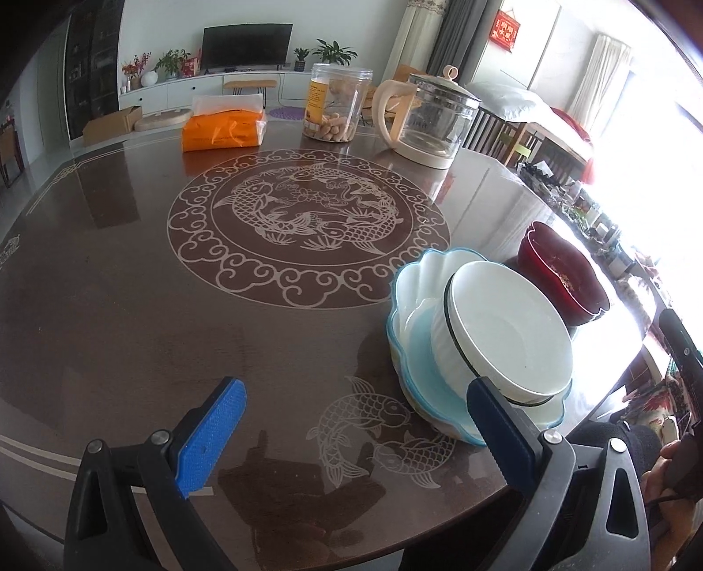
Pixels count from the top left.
If you measured straight from point (206, 91) to point (189, 155) with a ruler, what would you get (mm)? Just the number.

2448

State how much farther from the camera point (206, 91) is than point (311, 206). Answer in mm. Just the number.

1497

distance camera point (330, 490)
Answer in mm. Just the number.

135

Give the range difference of point (189, 155) relative to point (412, 467). Answer in mm. Just the number.

210

How far off is point (209, 176) from whoever took this picture (mm)? Just the number.

326

What depth would a depth sensor at the camera report for point (290, 163) (mm)? Just the number.

383

